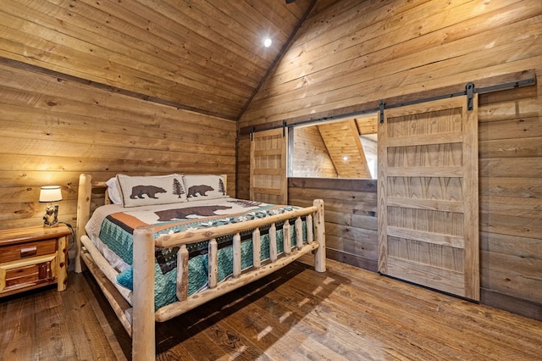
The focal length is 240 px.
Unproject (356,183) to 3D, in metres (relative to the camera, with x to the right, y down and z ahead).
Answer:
(0.99, 0.03, 2.78)

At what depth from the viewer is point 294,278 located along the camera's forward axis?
243 centimetres

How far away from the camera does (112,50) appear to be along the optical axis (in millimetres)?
2525

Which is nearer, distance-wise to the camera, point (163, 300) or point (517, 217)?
point (163, 300)

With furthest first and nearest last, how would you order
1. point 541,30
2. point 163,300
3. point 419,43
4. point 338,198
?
point 338,198
point 419,43
point 541,30
point 163,300

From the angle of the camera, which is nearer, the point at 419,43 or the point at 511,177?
the point at 511,177

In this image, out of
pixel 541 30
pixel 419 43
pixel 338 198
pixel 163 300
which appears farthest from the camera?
pixel 338 198

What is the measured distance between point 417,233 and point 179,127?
128 inches

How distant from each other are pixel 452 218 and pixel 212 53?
10.5 feet

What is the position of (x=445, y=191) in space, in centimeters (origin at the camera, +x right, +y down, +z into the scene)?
(157, 10, 215)

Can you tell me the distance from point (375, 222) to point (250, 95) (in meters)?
2.71

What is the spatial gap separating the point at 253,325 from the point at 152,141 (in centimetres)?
263

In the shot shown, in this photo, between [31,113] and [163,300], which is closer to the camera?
[163,300]

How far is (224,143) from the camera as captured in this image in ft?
13.4

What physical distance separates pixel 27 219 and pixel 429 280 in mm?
3925

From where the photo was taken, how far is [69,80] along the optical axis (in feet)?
8.33

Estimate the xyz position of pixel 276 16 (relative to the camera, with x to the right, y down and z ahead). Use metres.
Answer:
(0.07, -2.14, 3.10)

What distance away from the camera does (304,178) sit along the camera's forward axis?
130 inches

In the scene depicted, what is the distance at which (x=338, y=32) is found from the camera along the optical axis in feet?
9.60

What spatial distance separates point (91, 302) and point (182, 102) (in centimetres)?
261

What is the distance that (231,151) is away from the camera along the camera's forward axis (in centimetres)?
418

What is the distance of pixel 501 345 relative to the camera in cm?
149

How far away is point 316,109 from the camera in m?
3.10
